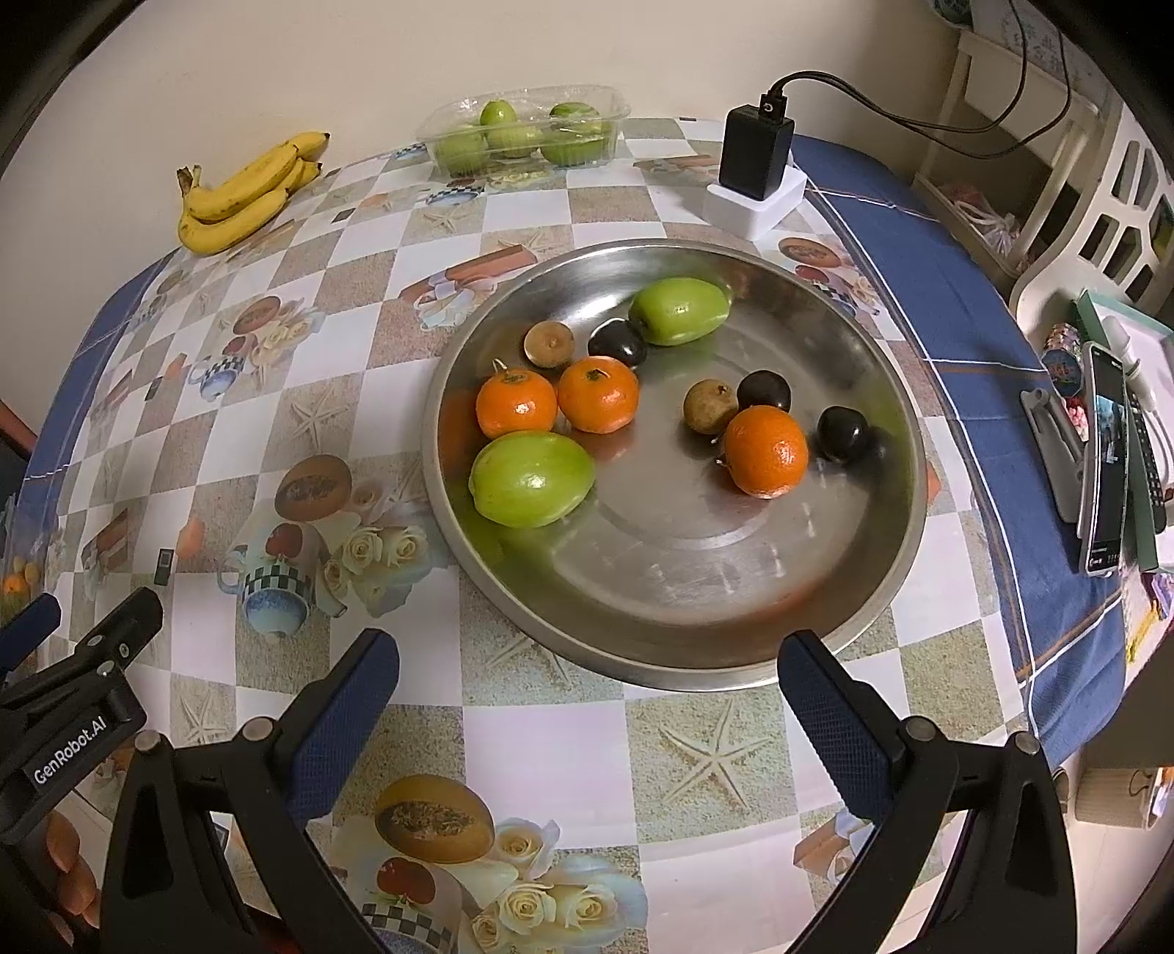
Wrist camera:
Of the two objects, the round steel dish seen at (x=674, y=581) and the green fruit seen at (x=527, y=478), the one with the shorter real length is the green fruit.
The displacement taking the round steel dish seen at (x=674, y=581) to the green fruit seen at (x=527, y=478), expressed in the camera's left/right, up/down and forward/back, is 0.059 m left, 0.042 m up and 0.017 m back.
